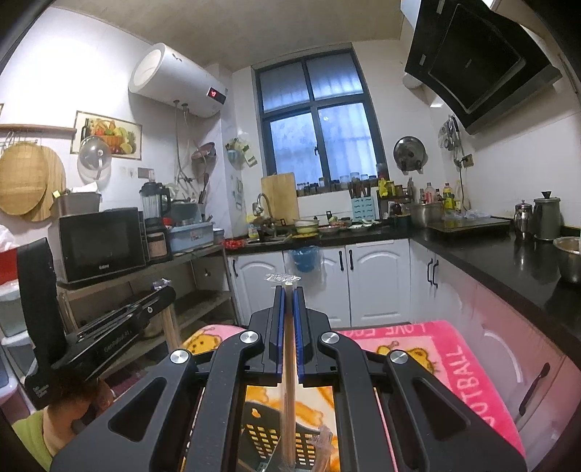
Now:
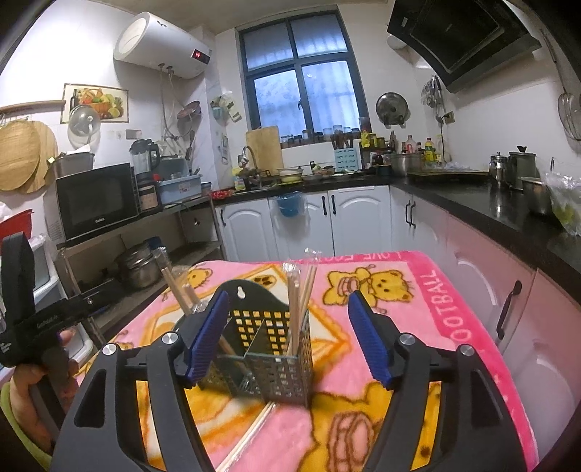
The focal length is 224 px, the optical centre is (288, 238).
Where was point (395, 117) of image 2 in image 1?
[412, 162]
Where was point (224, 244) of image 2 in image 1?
[236, 295]
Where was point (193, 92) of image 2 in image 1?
[208, 132]
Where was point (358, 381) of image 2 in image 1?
out of view
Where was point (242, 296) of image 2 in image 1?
[257, 416]
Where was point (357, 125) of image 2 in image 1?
[374, 172]
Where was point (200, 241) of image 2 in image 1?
[211, 289]
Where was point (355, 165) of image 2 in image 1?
[372, 215]
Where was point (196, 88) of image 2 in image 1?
[211, 128]
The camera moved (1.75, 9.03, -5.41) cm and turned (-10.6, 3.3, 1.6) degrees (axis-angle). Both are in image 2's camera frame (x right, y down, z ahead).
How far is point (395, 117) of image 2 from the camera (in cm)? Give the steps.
Match in image 1: (412, 162)
Lens distortion: too large to triangulate
Depth by eye ≈ 153.8 cm
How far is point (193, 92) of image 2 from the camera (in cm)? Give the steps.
Match in image 1: (208, 132)
Lens distortion: too large to triangulate
Depth by eye ≈ 158.9 cm
